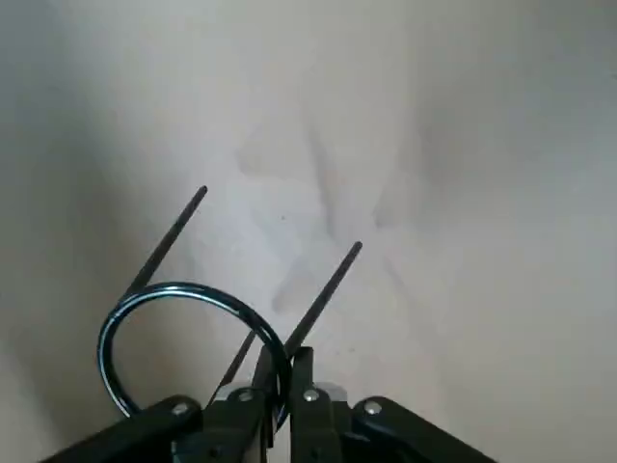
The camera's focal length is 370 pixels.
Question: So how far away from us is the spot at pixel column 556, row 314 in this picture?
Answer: From where the picture was taken, the spot at pixel column 556, row 314 is about 0.270 m away.

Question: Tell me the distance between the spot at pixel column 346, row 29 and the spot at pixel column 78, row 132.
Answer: Going straight from the spot at pixel column 346, row 29 to the spot at pixel column 78, row 132 covers 0.226 m.

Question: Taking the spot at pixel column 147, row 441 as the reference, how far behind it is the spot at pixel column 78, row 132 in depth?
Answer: The difference in camera distance, the spot at pixel column 78, row 132 minus the spot at pixel column 147, row 441, is 0.211 m.

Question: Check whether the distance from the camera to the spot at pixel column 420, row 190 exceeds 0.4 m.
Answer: No.

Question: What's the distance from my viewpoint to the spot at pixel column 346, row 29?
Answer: Seen from the camera, the spot at pixel column 346, row 29 lies at a depth of 0.245 m.

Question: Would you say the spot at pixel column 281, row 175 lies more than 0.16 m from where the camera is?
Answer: Yes.

